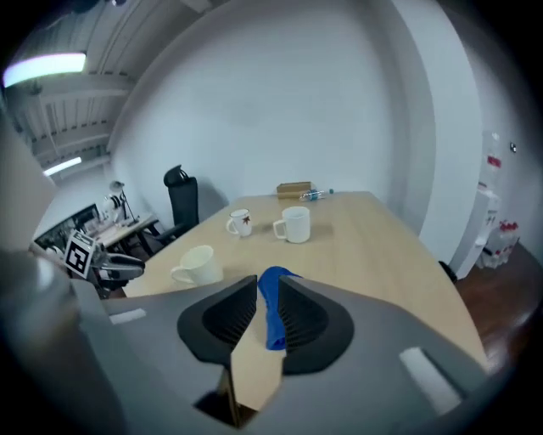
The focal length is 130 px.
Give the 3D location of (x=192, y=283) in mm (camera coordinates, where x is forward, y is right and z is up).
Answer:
(298, -214, -188)

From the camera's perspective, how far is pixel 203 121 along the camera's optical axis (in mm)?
891

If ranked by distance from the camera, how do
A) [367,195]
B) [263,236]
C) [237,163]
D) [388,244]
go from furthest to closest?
[237,163]
[367,195]
[263,236]
[388,244]

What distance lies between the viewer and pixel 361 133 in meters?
0.615

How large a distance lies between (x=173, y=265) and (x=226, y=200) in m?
0.849

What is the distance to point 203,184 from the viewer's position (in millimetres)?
1173

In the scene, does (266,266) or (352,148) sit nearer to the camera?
(266,266)

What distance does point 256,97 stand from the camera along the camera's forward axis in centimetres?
70.7

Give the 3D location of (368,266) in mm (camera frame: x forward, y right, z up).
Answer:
(254, 240, -124)

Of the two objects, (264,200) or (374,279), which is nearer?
(374,279)

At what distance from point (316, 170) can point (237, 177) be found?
629mm

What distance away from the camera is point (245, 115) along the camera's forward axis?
79.0cm

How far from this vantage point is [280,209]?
27.08 inches

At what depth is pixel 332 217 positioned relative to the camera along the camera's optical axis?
1.649 feet

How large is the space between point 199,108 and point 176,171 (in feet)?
1.941

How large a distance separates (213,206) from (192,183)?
0.353m

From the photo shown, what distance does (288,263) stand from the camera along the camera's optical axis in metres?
0.326
